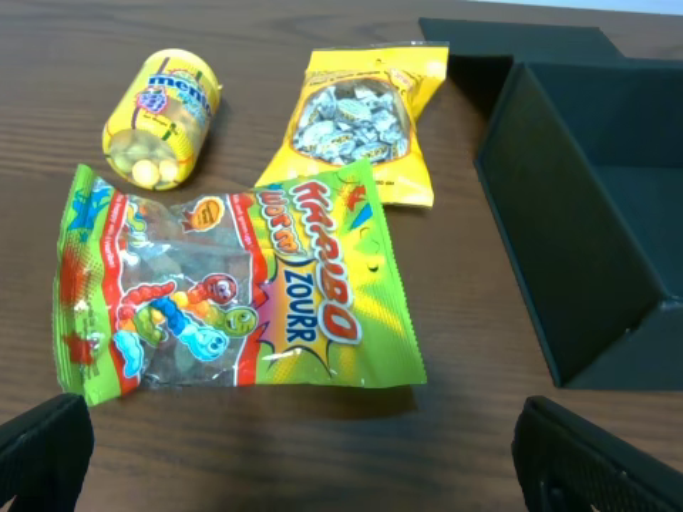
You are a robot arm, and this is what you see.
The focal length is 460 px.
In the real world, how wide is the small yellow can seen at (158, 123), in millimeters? That'd be about 53 millimeters.
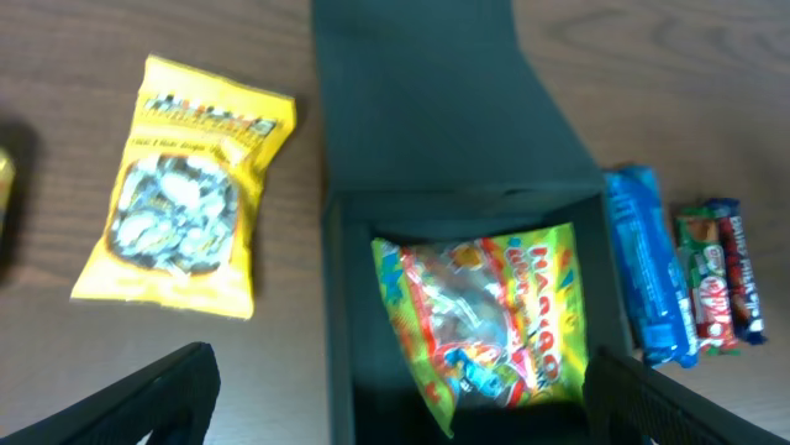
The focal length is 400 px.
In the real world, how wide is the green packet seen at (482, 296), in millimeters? That'd be about 146 millimeters.
